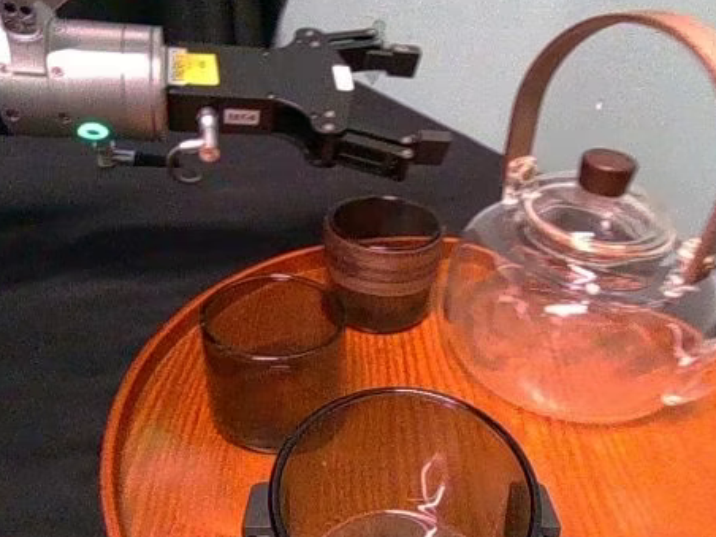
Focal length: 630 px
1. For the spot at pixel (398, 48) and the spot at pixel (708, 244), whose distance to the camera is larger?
the spot at pixel (398, 48)
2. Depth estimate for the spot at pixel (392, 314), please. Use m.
0.371 m
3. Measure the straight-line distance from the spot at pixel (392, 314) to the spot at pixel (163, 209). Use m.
0.245 m
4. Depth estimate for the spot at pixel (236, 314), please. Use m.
0.319 m
